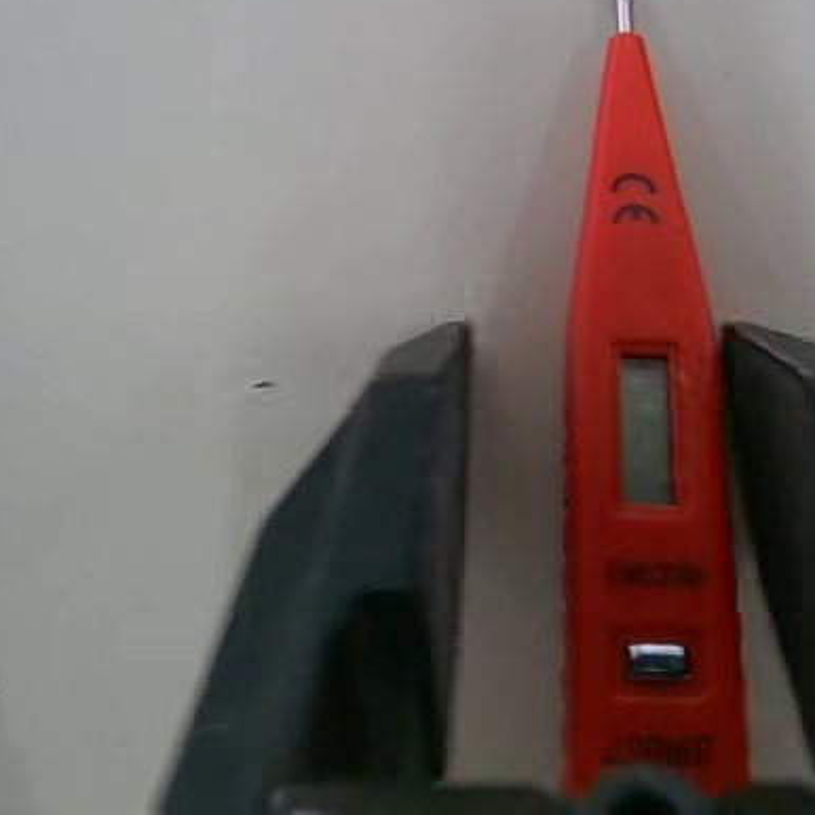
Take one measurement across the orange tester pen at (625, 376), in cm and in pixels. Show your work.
Physical span ≈ 1.7 cm
Opposite edges: (569, 376), (718, 376)
Span in pixels = 718 - 569 = 149 px
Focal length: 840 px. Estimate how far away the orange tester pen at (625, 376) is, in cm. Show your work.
Depth = focal length · physical span / span in pixels = 840 · 1.7 / 149 = 9.6 cm
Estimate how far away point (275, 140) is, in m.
0.116
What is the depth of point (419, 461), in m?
0.070
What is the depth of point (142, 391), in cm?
10.5
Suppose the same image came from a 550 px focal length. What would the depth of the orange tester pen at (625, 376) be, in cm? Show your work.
Depth = focal length · physical span / span in pixels = 550 · 1.7 / 149 = 6.3 cm
